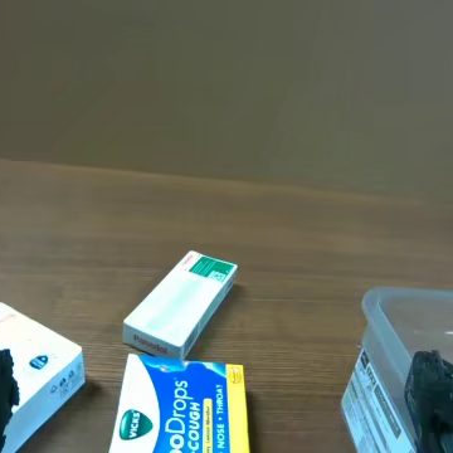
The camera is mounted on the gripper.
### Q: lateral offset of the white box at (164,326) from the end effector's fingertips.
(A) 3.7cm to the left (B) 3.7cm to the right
A

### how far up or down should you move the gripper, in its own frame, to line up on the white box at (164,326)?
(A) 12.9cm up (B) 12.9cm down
B

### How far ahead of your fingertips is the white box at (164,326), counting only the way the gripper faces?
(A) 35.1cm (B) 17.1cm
B

